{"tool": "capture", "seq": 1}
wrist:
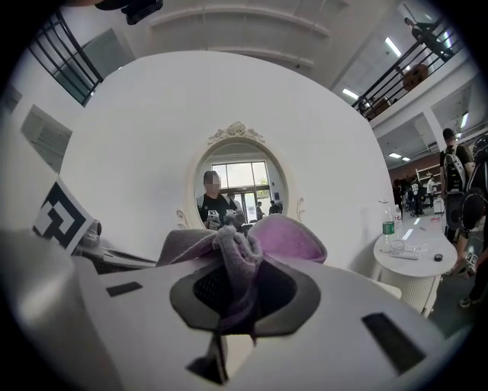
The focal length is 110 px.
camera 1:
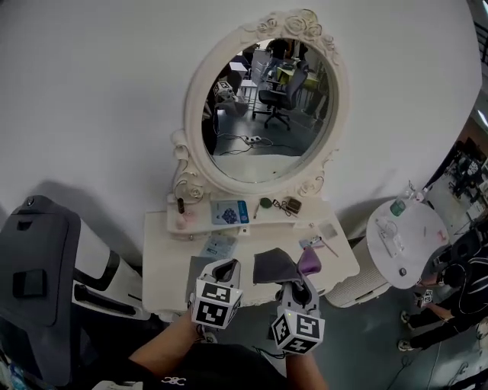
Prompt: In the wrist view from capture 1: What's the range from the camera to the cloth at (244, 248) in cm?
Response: about 8.2 centimeters

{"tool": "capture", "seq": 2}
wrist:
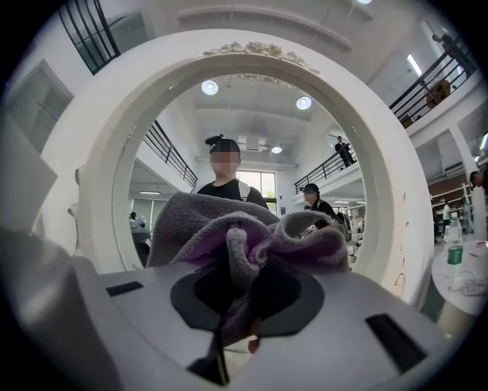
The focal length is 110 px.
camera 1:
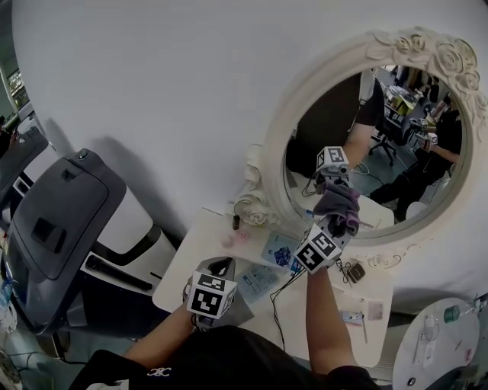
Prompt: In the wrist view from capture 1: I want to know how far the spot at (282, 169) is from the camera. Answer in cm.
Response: about 57.1 centimeters

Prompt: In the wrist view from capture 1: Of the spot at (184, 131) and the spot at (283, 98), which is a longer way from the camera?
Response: the spot at (283, 98)

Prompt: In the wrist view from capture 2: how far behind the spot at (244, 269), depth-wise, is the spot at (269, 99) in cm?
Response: about 349.7 centimeters

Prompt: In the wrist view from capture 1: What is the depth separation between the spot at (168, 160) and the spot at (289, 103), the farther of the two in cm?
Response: about 17.2 centimeters

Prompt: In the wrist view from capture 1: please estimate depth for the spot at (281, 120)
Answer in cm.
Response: about 64.0 centimeters

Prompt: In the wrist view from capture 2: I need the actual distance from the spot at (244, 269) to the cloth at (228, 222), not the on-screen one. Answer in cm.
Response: about 3.6 centimeters

